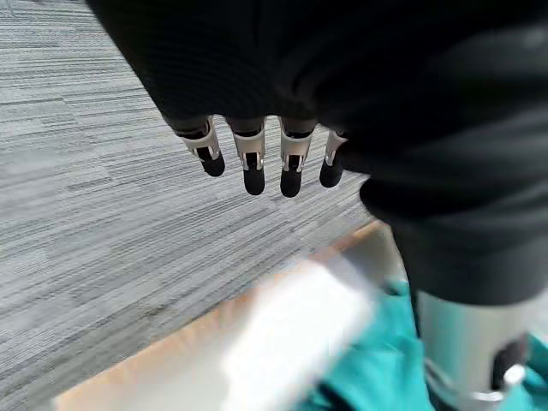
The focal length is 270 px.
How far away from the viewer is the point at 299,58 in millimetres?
52

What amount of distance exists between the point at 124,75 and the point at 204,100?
89.3cm

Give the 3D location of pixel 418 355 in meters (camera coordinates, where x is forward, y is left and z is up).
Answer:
(0.176, -0.092, -0.088)

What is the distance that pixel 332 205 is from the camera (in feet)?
2.908

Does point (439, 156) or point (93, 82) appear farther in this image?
point (93, 82)

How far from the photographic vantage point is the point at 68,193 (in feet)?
1.842

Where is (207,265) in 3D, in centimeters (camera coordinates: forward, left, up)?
(61.8, 16.5, -10.1)

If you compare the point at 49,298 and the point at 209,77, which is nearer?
the point at 209,77

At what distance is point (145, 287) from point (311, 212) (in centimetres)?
49.8

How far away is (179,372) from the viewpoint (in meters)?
0.126

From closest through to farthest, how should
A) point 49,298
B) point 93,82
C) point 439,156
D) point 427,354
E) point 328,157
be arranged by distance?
point 439,156 < point 427,354 < point 328,157 < point 49,298 < point 93,82

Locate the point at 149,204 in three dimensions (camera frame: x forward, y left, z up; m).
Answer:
(0.625, 0.303, 0.043)

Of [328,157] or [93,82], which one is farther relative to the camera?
[93,82]

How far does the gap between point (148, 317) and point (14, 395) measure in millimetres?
211

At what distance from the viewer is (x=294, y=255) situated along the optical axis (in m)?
0.738

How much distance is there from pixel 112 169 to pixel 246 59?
69.1cm

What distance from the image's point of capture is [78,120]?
64.5cm

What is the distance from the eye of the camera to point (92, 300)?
0.496m

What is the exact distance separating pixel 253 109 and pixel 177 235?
1.946 ft

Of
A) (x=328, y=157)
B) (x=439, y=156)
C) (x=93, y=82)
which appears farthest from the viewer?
(x=93, y=82)

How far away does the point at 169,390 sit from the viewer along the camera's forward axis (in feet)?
0.402

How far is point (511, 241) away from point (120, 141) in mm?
784

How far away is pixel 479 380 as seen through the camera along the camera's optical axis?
2.52 inches
